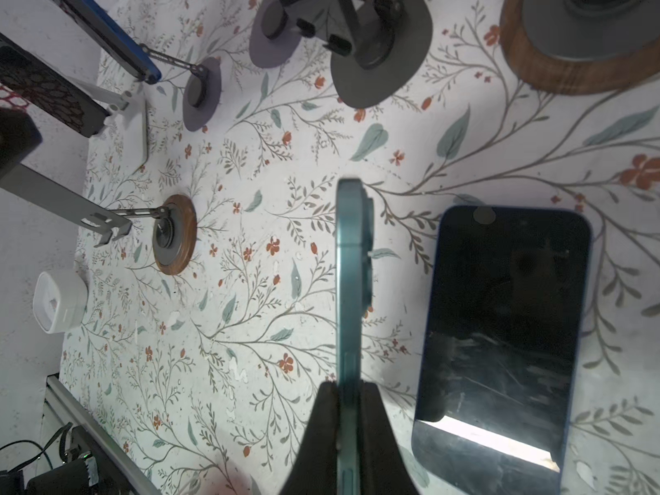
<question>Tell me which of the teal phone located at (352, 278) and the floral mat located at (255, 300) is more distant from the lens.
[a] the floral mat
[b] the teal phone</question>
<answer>a</answer>
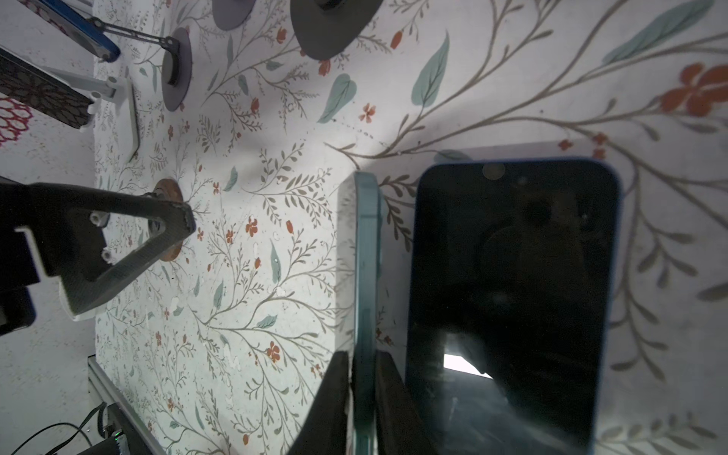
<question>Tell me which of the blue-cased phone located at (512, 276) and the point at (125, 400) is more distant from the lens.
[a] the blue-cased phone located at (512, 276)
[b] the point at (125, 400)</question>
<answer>b</answer>
